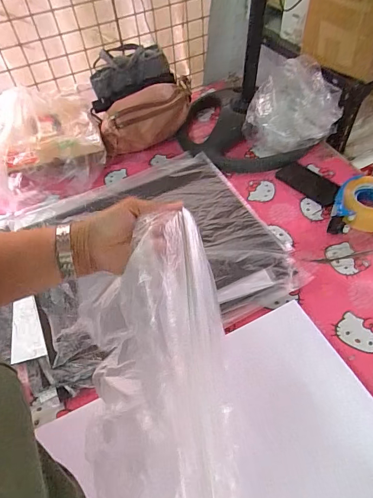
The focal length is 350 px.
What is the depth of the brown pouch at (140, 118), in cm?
99.3
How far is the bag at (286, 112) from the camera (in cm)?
89.8
